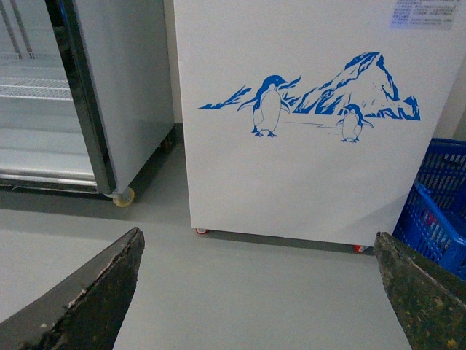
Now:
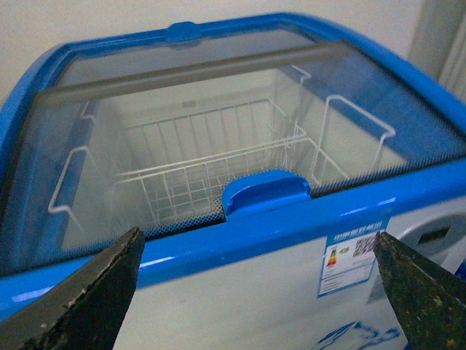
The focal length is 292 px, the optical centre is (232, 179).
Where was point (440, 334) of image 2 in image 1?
on the gripper
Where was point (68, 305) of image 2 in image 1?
on the gripper
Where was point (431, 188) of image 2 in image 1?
out of view
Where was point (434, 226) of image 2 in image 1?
out of view
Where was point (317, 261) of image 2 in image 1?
hidden
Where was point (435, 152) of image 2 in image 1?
out of view
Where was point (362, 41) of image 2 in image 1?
out of view
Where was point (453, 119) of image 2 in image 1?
out of view
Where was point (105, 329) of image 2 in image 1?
on the gripper
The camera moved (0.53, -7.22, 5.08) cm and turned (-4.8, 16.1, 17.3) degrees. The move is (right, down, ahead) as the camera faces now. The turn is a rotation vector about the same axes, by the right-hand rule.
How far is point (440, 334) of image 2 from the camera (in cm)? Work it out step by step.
Match in image 1: it moves with the camera, so can't triangulate
Depth by eye ≈ 7.2 cm
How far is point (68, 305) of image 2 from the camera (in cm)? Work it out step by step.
Match in image 1: it moves with the camera, so can't triangulate
Depth by eye ≈ 6.3 cm
